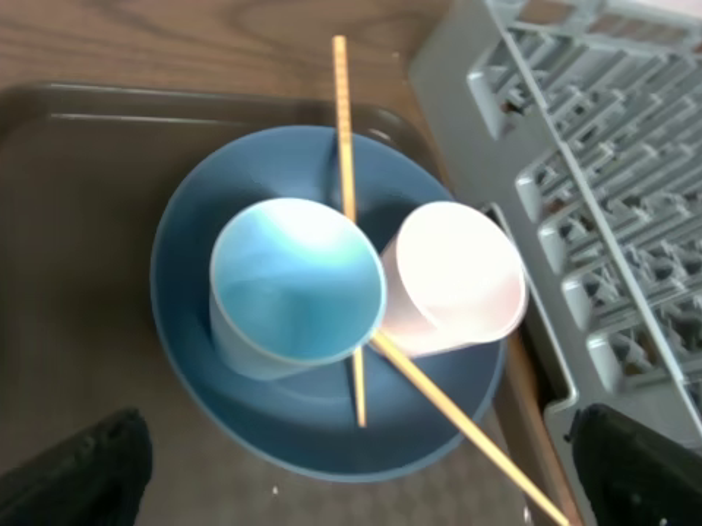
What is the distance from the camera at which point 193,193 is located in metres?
0.25

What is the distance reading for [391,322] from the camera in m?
0.25

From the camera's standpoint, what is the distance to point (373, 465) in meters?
0.23

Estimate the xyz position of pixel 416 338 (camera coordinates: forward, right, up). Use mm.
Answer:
(243, 33, -38)

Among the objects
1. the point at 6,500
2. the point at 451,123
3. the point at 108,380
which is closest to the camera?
the point at 6,500

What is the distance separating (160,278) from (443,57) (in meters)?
0.29

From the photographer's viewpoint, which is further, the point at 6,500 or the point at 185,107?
the point at 185,107

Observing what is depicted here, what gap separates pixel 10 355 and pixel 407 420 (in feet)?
0.67

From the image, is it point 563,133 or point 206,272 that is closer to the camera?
point 206,272

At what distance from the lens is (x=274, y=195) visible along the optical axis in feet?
1.01

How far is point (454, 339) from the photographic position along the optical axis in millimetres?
228

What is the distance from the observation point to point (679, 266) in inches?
17.02

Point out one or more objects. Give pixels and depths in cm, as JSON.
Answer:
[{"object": "plate", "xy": [180, 364], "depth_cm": 21.5}]

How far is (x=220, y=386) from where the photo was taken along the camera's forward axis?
0.25 meters

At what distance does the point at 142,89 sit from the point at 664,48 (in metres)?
0.53

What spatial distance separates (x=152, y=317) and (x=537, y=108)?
0.27 metres

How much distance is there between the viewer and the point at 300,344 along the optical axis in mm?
275

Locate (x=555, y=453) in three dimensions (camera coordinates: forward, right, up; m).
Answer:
(0.322, 0.140, -0.131)
